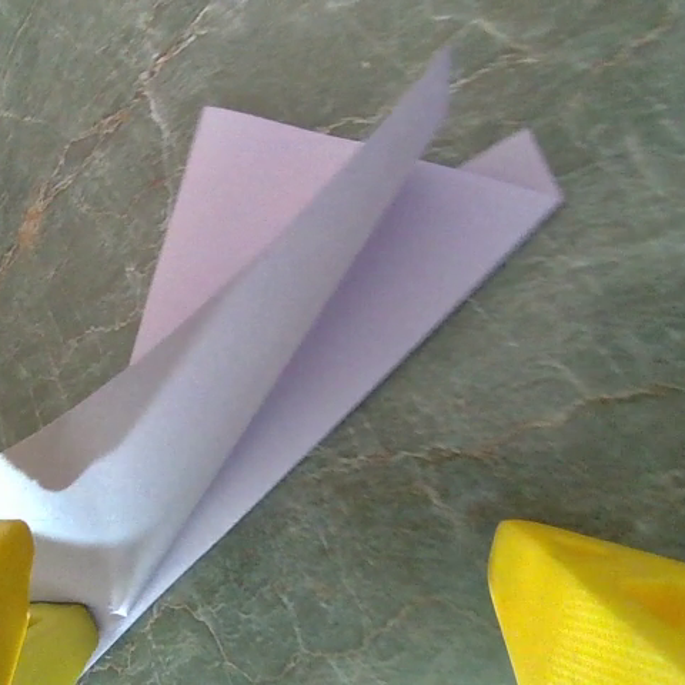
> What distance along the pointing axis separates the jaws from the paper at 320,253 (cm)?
3.9 cm
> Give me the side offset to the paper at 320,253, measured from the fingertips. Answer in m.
right: 0.011 m
